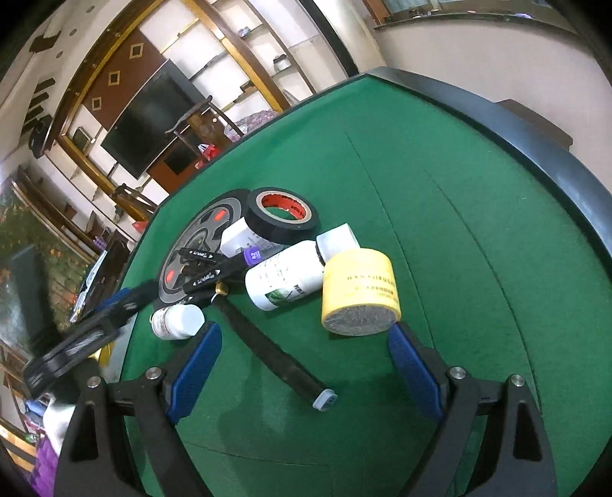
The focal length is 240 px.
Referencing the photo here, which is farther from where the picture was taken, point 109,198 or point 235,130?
point 109,198

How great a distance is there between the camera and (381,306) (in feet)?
0.33

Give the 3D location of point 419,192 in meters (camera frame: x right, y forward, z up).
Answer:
(0.091, 0.167, 0.052)

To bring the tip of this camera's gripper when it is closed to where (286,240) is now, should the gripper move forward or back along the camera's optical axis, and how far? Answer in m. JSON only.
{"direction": "forward", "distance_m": 0.047}

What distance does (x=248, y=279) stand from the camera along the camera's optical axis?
0.517ft

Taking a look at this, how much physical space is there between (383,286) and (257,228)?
10.6 centimetres

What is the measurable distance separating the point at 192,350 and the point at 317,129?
1.248 ft

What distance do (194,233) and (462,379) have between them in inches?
15.52

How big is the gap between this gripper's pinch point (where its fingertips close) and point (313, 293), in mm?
39

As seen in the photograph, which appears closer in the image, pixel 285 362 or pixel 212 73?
pixel 285 362

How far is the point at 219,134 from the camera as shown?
4.491 feet

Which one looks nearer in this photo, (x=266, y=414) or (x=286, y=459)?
(x=286, y=459)

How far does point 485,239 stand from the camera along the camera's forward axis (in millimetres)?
116

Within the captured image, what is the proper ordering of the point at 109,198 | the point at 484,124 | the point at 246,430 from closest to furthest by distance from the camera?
1. the point at 246,430
2. the point at 484,124
3. the point at 109,198

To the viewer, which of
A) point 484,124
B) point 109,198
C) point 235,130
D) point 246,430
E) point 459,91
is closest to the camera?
point 246,430

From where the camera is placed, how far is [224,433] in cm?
13.2

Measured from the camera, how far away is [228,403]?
0.15 metres

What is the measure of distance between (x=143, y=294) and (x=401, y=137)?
0.974 ft

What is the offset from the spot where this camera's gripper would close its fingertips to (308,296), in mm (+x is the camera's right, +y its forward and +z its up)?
(2, 38, 9)

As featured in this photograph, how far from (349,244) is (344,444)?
0.12 meters

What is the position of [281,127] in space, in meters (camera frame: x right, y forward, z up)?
(-0.051, 0.475, 0.296)

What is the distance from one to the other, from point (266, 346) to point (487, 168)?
217mm

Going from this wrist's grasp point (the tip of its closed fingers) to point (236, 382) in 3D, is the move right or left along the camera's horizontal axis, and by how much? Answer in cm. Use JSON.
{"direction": "left", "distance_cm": 5.2}

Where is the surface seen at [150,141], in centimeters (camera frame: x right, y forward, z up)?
(-155.6, 180.1, 118.2)

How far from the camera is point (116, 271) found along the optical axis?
1488 mm

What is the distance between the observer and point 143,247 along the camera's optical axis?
567 millimetres

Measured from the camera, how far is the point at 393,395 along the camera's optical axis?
3.97 inches
